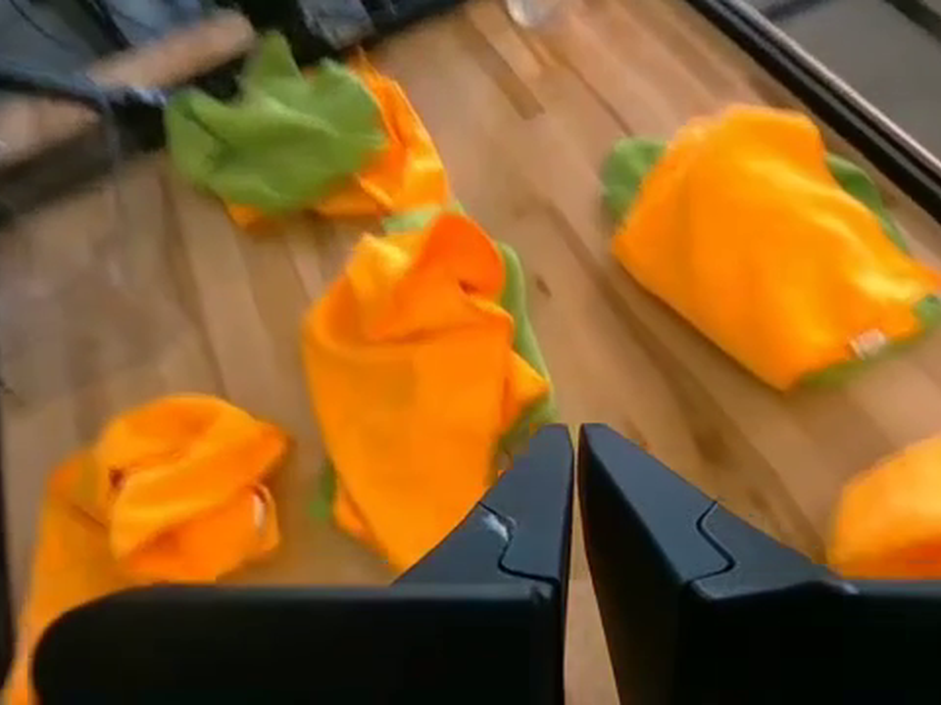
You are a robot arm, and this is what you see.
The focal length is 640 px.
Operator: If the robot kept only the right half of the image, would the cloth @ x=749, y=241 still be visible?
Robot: yes
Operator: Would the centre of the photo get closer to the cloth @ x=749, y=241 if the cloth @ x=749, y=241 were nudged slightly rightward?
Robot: no
